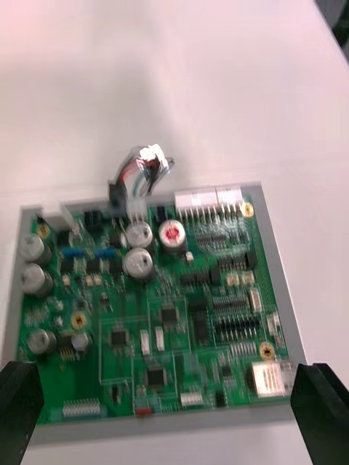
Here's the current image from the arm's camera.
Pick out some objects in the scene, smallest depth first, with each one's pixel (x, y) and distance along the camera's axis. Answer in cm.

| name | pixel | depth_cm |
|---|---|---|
| gray rectangular tray | [240, 416] | 16.7 |
| green circuit board | [105, 341] | 18.7 |

